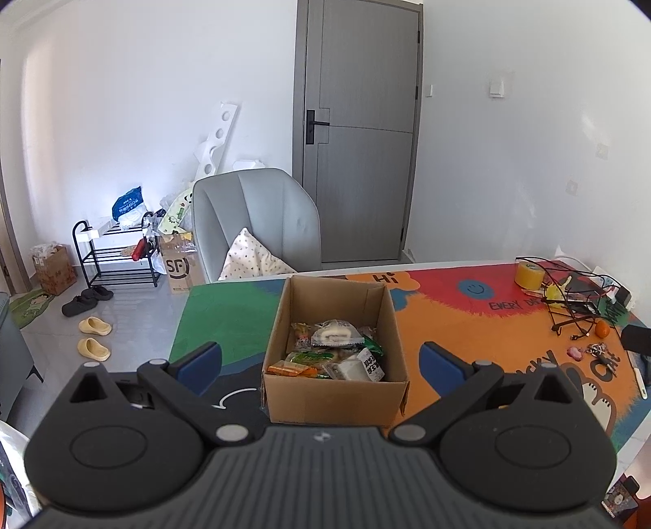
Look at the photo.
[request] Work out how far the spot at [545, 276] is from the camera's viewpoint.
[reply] 698 mm
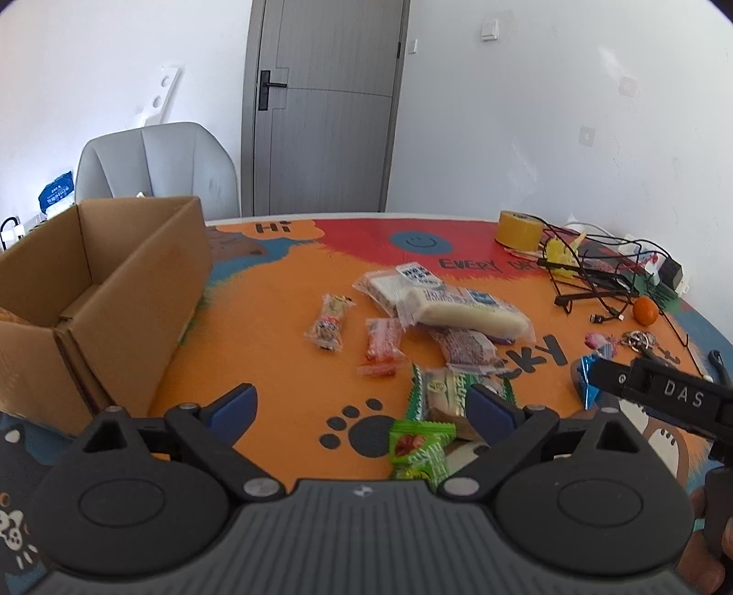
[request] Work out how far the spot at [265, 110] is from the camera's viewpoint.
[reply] 1523 mm
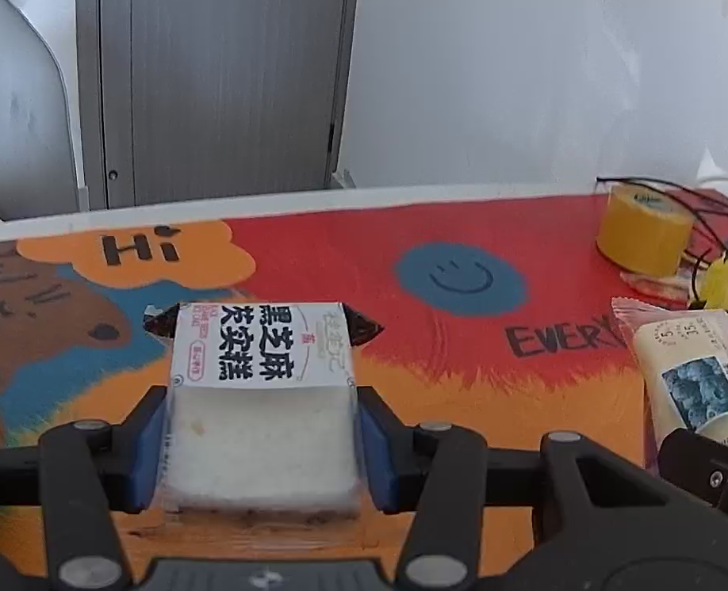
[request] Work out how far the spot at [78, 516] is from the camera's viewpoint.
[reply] 67 mm
